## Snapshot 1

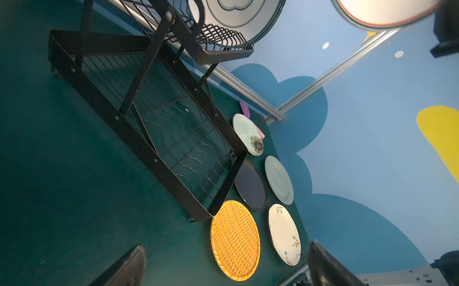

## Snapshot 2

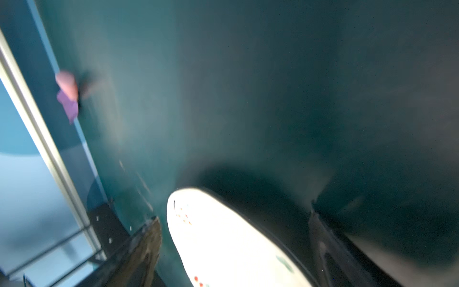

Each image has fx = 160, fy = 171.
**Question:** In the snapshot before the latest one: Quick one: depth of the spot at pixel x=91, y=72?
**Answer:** 0.331 m.

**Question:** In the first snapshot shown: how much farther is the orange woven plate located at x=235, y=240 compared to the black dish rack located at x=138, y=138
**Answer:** 0.133 m.

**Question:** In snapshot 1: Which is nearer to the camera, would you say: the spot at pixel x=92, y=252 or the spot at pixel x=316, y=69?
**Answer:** The spot at pixel x=92, y=252.

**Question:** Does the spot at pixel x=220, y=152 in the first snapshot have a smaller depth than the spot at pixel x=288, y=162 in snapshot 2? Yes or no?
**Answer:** No.

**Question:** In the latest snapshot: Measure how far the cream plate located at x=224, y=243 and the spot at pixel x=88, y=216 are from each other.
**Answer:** 0.514 m.

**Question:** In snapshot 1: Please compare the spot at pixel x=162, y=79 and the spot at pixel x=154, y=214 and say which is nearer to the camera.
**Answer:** The spot at pixel x=154, y=214.

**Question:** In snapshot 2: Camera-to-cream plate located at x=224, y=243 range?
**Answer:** 0.158 m.

